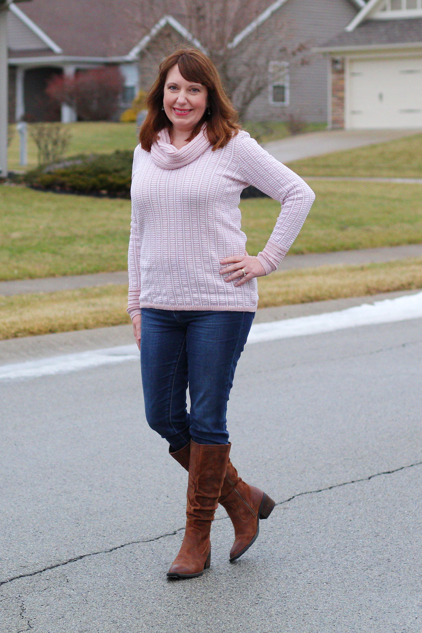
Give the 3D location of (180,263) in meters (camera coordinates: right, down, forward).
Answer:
(-0.12, -0.20, 3.25)

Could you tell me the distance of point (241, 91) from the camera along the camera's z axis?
65.9 ft

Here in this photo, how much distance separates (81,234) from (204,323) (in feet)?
32.5

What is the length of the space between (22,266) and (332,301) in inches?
156

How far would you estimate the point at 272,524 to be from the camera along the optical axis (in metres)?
3.96

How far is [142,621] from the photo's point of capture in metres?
3.05

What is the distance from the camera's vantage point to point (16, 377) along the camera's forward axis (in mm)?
6242

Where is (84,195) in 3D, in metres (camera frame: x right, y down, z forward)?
(-2.57, -2.45, 17.19)

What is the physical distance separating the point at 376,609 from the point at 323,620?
9.1 inches

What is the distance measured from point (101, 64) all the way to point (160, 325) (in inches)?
1533

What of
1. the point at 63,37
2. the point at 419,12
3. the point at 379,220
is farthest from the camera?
the point at 63,37

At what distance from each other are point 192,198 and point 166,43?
1561cm

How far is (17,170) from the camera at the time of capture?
2170 cm

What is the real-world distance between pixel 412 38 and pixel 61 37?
55.9 ft

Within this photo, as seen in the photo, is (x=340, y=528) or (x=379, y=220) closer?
(x=340, y=528)

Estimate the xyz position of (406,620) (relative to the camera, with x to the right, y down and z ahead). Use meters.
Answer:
(0.72, 1.12, 3.11)

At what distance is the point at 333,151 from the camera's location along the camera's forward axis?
2644 centimetres

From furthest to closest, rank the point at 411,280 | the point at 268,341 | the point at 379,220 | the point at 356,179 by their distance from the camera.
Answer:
the point at 356,179 > the point at 379,220 > the point at 411,280 > the point at 268,341

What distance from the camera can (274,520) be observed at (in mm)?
4000

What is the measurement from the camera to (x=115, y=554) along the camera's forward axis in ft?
11.7

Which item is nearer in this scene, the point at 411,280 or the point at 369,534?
the point at 369,534

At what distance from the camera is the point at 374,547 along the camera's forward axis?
371cm
